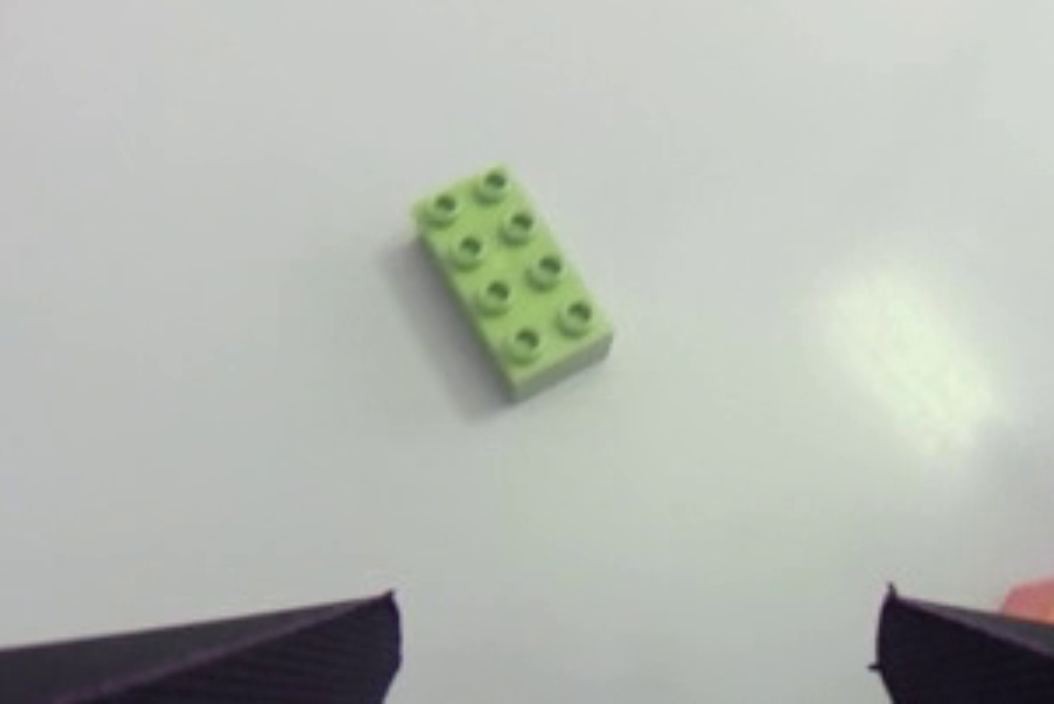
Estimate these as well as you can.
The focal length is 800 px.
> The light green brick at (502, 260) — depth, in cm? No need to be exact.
about 21 cm
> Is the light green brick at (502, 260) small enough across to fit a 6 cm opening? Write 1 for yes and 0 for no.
1
